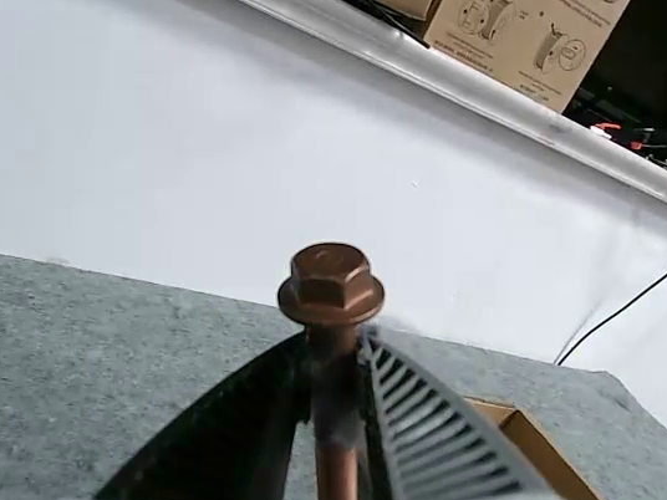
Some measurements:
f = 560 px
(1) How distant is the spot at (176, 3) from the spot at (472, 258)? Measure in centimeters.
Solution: about 37.2 cm
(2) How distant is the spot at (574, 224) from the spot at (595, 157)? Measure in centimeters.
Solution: about 8.1 cm
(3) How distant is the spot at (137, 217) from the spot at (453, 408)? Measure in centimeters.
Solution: about 39.3 cm
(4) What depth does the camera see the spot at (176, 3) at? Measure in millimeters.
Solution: about 396 mm
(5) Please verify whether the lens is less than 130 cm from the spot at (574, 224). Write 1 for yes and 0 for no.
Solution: 1
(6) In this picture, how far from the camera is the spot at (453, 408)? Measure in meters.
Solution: about 0.102 m
